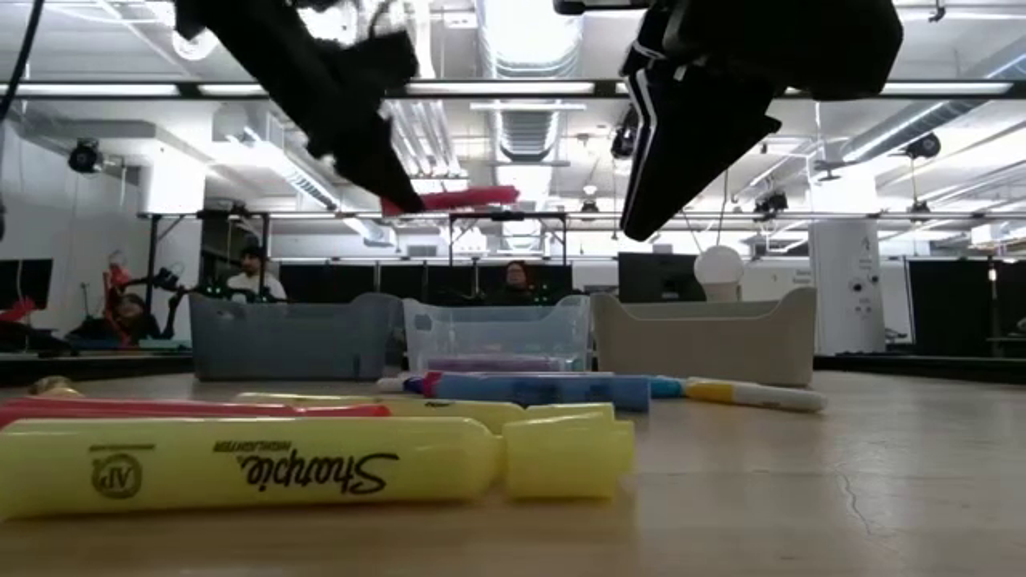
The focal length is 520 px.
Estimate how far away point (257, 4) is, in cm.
37.2
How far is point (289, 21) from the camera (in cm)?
38.2
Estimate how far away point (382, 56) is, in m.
0.404
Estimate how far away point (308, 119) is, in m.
0.335
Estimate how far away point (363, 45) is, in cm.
39.9
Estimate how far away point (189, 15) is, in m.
0.369
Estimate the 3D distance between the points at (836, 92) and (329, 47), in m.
0.351
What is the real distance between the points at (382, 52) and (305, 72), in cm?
6.0
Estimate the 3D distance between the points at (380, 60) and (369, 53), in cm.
0.9
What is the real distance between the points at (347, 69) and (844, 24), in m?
0.342
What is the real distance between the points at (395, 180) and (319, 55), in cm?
10.5
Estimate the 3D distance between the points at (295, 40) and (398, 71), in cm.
7.7
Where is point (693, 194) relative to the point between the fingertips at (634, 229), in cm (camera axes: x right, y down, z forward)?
2.1, -1.3, -2.5
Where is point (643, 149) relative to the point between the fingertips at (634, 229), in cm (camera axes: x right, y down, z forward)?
0.4, -3.9, -0.2
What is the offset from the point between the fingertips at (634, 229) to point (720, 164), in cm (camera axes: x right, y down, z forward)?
2.9, -2.4, -3.5
